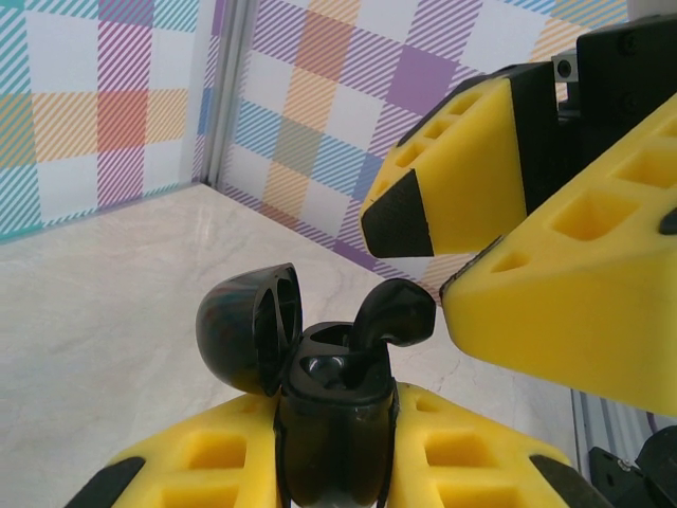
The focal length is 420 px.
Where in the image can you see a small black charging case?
[339,385]

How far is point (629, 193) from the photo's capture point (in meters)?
0.07

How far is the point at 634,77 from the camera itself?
110 millimetres

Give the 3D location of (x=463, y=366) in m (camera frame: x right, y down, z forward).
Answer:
(0.179, 0.151, 0.564)

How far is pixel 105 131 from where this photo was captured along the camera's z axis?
1.969 feet

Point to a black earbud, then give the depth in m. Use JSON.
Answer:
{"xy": [397, 312], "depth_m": 0.085}

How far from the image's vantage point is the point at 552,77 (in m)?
0.12

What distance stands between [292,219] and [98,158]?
0.35 m

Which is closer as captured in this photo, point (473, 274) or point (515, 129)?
point (473, 274)

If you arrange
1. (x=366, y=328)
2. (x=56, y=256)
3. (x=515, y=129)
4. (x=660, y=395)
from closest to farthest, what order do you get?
(x=660, y=395)
(x=366, y=328)
(x=515, y=129)
(x=56, y=256)

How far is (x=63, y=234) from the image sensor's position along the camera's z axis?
0.55 metres

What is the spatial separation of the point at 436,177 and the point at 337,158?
2.113ft

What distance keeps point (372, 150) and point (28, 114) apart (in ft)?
1.60

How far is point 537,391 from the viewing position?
56.5 cm

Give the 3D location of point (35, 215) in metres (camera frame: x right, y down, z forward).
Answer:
(-0.403, -0.054, 0.558)

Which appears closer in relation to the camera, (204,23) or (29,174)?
(29,174)

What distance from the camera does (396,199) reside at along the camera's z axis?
0.393 feet

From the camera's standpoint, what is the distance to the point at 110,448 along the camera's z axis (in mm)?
337

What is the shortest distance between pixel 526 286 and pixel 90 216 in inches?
26.64
